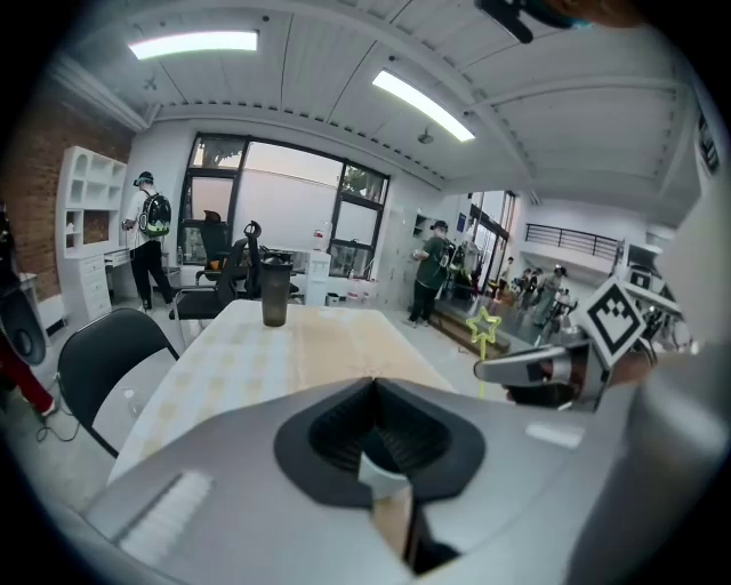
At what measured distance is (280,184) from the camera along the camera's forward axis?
227.9 centimetres

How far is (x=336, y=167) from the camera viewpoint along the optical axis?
2.534 m

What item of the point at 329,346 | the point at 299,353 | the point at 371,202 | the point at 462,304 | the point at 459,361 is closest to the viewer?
the point at 299,353

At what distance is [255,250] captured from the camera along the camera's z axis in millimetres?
1547

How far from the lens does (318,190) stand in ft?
8.380

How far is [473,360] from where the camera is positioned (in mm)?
1850

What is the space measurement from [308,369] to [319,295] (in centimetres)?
224.6

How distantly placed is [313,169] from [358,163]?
0.807 meters

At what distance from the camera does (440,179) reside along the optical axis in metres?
3.045

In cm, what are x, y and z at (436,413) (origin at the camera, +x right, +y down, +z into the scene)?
(2.9, 5.2, 6.2)

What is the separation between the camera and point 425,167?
2809mm

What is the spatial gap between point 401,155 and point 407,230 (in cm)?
141.3

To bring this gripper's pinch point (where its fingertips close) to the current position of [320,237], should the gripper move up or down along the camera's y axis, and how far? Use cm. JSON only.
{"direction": "up", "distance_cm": 83.5}

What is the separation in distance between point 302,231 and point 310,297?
1.159 metres

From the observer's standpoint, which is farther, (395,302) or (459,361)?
(395,302)

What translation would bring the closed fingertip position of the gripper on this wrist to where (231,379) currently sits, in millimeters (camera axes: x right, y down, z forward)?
(-268, 110, 139)

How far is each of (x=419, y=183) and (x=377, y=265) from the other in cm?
184.1

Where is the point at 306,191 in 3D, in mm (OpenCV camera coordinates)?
(-1044, -1659, 2488)

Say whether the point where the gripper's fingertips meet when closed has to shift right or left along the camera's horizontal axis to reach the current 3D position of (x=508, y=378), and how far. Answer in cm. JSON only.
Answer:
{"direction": "right", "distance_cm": 13.8}

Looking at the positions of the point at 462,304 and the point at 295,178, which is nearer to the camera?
the point at 295,178

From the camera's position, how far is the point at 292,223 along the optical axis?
8.439 feet

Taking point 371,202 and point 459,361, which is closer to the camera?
point 459,361

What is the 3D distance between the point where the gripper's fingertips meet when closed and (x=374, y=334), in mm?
449

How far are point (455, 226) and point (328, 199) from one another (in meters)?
2.846

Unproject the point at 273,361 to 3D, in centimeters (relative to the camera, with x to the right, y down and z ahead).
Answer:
(-21.1, 15.1, 33.2)

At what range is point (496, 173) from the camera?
7.186ft

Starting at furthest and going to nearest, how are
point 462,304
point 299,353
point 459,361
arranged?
point 462,304, point 459,361, point 299,353
